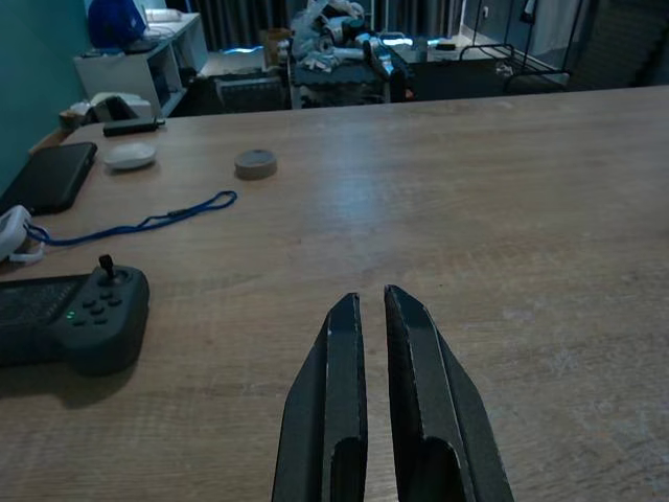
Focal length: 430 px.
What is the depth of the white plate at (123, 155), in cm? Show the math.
True size ≈ 5.9 cm
Endpoints: (106, 155), (155, 155)
Apparent size = 155 - 106 = 49 px
Distance from the camera = focal length * true size / apparent size = 430 * 5.9 / 49 = 51.8 cm
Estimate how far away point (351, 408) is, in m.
0.070
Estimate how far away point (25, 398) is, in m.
0.262
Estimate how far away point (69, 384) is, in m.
0.271
